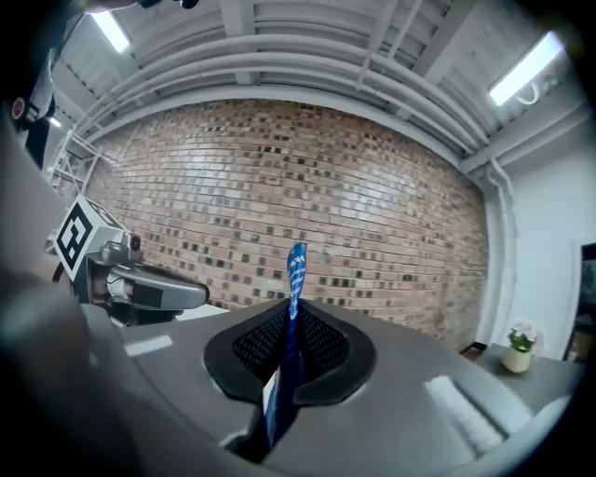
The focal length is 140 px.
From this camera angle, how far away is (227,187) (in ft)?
2.644

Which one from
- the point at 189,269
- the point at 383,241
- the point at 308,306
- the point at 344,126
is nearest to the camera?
the point at 308,306

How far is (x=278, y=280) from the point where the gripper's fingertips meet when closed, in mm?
688

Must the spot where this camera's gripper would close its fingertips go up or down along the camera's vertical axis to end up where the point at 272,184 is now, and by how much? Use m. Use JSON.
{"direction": "up", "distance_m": 0.349}

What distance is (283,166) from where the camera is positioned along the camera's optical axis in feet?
2.794

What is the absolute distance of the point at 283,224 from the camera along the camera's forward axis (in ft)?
2.619

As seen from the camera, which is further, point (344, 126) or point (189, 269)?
point (344, 126)

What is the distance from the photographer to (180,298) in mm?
108

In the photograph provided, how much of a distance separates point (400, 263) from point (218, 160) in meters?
1.438

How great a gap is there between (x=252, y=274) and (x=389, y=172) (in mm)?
1197

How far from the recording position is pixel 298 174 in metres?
0.850

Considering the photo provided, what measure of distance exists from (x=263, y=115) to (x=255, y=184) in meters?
0.659

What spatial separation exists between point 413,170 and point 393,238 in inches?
27.21

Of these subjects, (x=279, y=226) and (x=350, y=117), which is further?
(x=350, y=117)

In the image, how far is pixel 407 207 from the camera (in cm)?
88.7

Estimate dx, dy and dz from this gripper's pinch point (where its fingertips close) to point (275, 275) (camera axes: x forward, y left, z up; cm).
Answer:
(65.1, 11.1, -18.1)

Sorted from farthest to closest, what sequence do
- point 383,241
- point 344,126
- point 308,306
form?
point 344,126, point 383,241, point 308,306

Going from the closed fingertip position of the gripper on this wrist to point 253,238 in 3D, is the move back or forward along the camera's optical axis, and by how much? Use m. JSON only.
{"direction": "forward", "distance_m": 0.669}

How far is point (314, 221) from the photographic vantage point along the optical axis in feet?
2.674

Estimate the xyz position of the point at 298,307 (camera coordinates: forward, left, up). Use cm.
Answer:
(9.7, -0.2, -5.5)

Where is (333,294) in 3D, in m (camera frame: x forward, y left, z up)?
(0.766, -0.218, -0.361)

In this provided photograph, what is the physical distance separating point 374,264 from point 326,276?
0.329 metres

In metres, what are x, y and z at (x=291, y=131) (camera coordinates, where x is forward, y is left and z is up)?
(0.901, 0.039, 0.745)

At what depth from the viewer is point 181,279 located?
0.400 ft

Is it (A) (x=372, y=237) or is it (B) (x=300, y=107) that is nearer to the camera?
(A) (x=372, y=237)

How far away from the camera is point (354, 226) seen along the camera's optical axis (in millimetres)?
830

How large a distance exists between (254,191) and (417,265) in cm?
124.9
